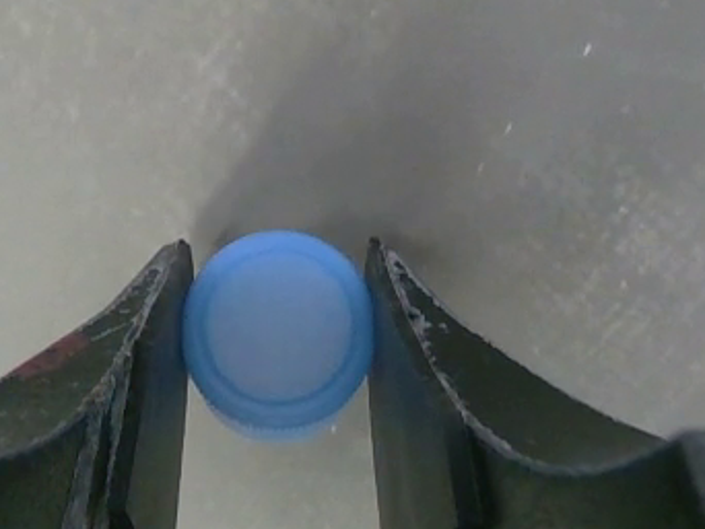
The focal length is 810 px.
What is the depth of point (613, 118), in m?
0.14
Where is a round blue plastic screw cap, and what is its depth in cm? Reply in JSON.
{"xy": [279, 315], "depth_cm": 12.9}
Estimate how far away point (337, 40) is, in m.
0.14
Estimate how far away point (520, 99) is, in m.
0.14
